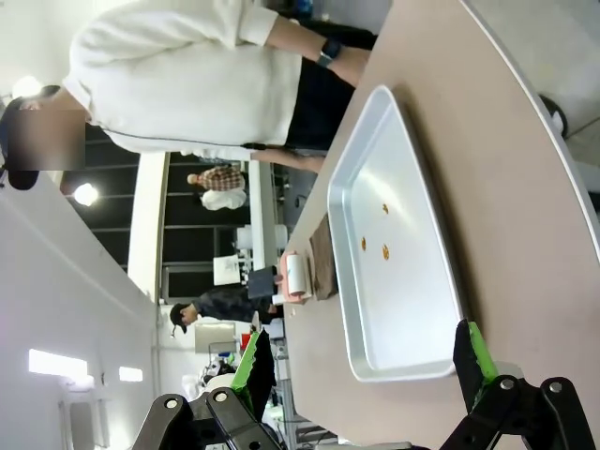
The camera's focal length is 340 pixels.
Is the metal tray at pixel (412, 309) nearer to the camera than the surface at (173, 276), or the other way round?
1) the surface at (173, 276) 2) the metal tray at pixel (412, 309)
2)
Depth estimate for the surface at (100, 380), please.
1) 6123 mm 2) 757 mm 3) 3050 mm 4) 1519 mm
3)
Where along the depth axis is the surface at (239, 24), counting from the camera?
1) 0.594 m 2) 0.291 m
1)
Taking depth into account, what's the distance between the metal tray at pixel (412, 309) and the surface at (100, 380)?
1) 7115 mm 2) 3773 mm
2)
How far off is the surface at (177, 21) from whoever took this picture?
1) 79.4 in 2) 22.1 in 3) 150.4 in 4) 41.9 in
2)
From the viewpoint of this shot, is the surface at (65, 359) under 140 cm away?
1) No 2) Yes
1)
